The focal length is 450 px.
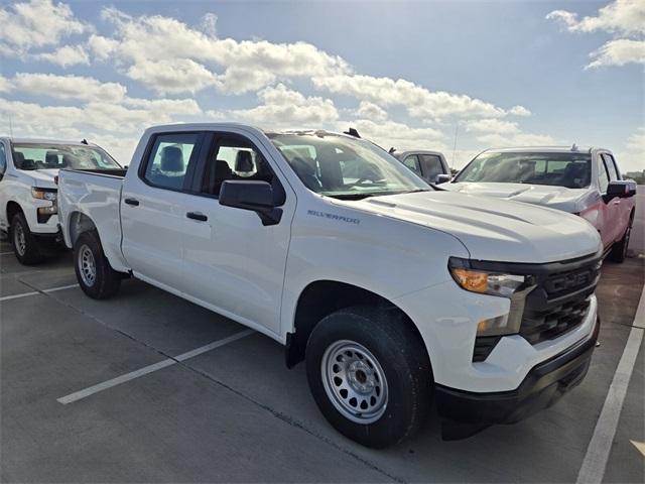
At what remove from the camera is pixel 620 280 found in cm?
723

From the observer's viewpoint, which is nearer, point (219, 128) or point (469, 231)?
point (469, 231)

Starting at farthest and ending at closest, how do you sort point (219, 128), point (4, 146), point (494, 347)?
point (4, 146)
point (219, 128)
point (494, 347)

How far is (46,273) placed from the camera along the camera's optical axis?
656 cm

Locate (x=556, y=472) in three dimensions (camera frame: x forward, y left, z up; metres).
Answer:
(2.68, -1.38, -1.36)

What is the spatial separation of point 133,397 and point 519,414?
259 cm

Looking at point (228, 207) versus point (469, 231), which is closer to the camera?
point (469, 231)

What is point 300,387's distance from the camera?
139 inches

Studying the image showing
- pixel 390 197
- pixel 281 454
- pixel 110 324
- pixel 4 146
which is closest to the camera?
pixel 281 454

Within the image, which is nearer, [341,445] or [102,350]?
[341,445]

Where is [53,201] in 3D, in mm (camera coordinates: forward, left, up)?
(6500, 3841, 584)

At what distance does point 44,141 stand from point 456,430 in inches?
316

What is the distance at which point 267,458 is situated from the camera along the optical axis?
2.70 meters

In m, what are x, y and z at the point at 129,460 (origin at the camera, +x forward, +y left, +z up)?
(2.64, 1.12, -1.27)

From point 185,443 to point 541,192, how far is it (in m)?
4.87

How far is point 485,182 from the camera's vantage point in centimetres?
656

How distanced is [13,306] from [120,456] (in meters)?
3.46

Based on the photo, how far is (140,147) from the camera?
4.63 m

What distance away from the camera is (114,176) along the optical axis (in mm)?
4953

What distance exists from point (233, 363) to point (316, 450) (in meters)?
1.37

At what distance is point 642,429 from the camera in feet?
10.3

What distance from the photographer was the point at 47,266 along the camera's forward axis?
6.98 m

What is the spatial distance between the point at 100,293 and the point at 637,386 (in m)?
5.42
